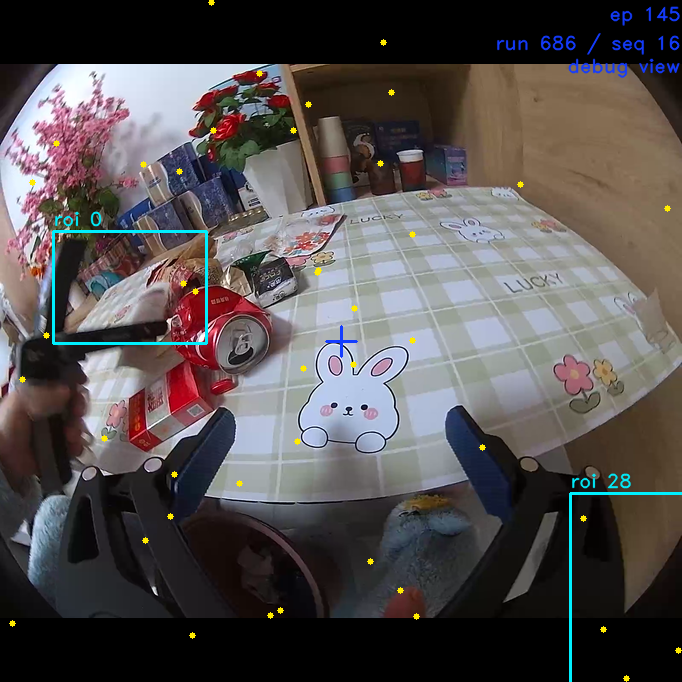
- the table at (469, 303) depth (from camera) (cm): 23
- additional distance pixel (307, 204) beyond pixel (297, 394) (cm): 42
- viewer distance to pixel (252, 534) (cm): 30
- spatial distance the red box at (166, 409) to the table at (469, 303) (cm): 29
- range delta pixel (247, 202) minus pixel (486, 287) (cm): 53
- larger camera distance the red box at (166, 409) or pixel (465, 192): pixel (465, 192)
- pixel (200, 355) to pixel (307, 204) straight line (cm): 55
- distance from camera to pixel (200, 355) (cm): 19
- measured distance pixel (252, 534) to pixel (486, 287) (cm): 46
